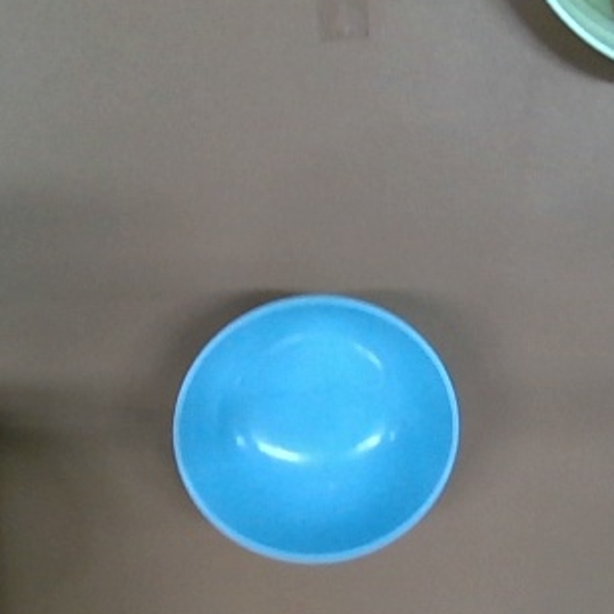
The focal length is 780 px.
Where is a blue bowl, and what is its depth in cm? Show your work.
Pixel: (317, 419)
Edges: (174, 429), (457, 429)
Size in pixels = 457 - 174 = 283 px
True size ≈ 13.5 cm
Depth = focal length * true size / size in pixels = 780 * 13.5 / 283 = 37.2 cm
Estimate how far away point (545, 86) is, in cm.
37.6
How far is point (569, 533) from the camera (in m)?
0.454
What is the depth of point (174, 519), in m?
0.431
